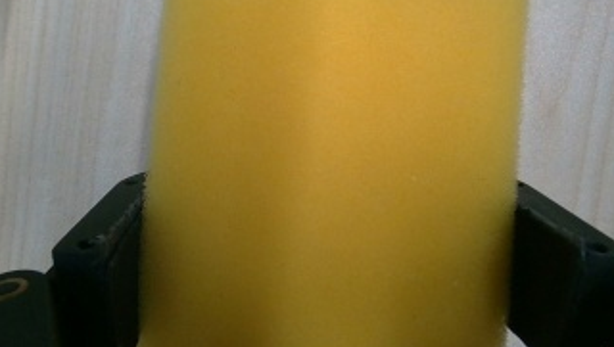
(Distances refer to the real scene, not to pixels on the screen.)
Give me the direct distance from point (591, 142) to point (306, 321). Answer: 3.8 in
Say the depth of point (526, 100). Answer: 4.6 in
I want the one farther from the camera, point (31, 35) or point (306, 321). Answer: point (31, 35)
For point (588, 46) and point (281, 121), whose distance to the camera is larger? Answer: point (588, 46)
